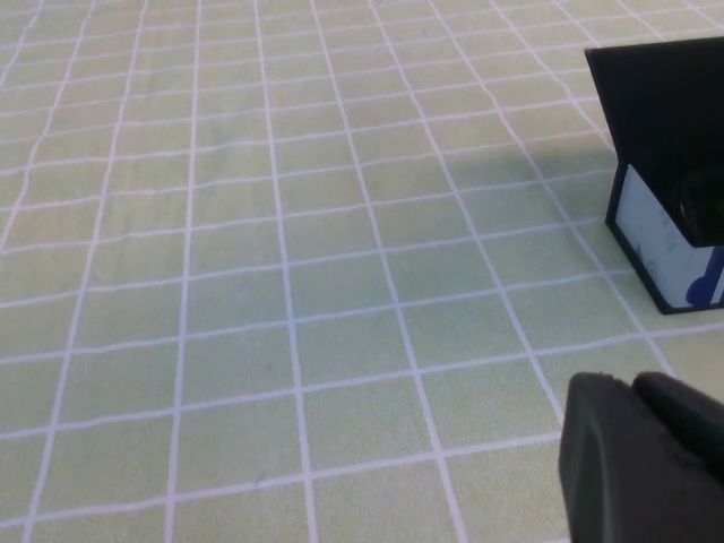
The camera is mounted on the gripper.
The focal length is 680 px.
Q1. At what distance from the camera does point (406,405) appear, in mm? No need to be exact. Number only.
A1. 269

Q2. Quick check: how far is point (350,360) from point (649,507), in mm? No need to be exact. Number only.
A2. 217

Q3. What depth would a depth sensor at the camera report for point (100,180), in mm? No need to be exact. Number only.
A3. 393

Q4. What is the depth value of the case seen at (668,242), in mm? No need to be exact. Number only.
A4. 284

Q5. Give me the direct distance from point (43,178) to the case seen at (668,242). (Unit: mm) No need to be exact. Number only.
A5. 332

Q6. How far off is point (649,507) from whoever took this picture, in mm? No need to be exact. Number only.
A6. 73

